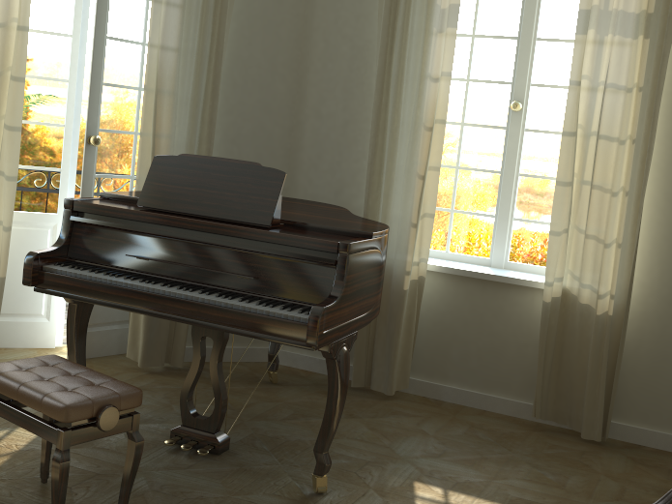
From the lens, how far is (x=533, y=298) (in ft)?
17.4

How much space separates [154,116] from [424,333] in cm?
219

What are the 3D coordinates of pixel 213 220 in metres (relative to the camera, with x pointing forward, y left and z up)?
(3.95, 0.57, 0.15)

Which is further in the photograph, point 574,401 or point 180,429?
point 574,401

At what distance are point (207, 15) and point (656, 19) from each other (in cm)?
263

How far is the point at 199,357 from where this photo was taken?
4221 millimetres

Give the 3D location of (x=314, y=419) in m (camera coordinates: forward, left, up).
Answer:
(4.90, 0.12, -0.95)

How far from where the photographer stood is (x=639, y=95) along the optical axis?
4.79 metres

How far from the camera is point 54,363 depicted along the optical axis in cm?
348

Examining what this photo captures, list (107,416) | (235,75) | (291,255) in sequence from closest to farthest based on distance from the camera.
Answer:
(107,416) < (291,255) < (235,75)

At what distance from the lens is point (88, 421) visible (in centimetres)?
311

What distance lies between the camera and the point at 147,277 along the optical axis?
3980mm

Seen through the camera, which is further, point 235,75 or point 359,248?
point 235,75

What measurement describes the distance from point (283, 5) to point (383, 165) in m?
1.28

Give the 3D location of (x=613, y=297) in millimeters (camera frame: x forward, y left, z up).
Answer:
(4917, -1570, -255)

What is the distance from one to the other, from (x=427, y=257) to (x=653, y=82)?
1.64 metres

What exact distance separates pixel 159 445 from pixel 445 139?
2777 millimetres

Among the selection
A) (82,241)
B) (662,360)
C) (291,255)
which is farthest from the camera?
(662,360)

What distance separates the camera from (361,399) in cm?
538

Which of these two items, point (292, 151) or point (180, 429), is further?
point (292, 151)

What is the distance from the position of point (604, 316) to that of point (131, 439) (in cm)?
287

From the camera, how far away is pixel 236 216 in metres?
3.88

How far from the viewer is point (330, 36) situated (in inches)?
222
